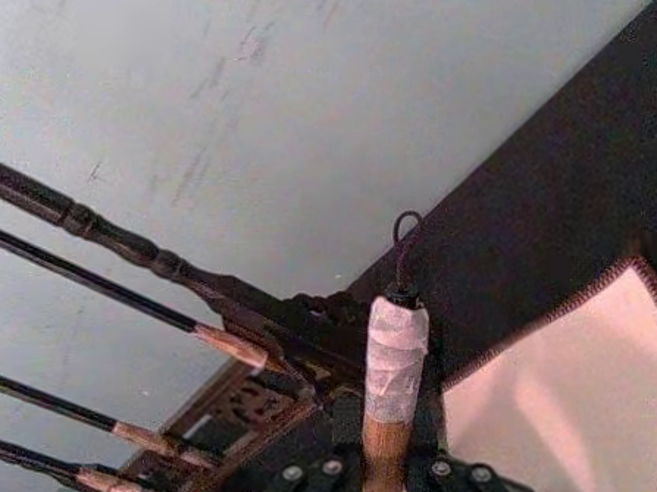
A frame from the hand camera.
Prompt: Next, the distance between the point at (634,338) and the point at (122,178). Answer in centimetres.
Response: 36.4 centimetres

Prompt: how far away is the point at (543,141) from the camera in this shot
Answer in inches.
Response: 13.4 inches

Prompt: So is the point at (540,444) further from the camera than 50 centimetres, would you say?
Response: no

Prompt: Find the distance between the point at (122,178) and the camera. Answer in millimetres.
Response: 444 millimetres

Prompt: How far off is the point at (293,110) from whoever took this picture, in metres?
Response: 0.389 metres

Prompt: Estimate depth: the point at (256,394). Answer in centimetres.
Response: 33.0 centimetres

